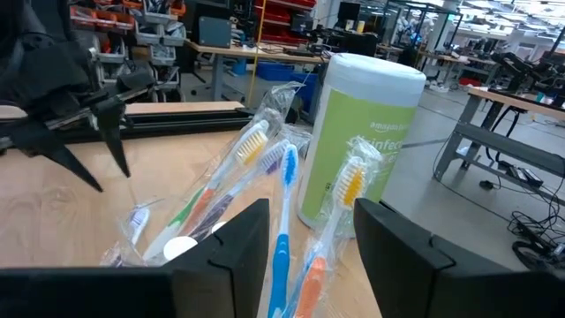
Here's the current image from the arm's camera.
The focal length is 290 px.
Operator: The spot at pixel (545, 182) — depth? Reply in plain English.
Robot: Roughly 2.29 metres from the viewpoint.
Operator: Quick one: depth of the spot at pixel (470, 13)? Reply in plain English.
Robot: Roughly 5.07 metres.
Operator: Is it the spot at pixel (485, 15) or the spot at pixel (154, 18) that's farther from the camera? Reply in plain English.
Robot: The spot at pixel (485, 15) is further away.
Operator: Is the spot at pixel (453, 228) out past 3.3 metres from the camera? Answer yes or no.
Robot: no
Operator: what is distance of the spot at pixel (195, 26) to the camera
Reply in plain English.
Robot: About 1.93 metres.
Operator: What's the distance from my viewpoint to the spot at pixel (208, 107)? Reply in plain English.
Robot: Roughly 0.69 metres.
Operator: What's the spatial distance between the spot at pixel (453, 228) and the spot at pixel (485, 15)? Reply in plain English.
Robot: The distance is about 4.84 metres.
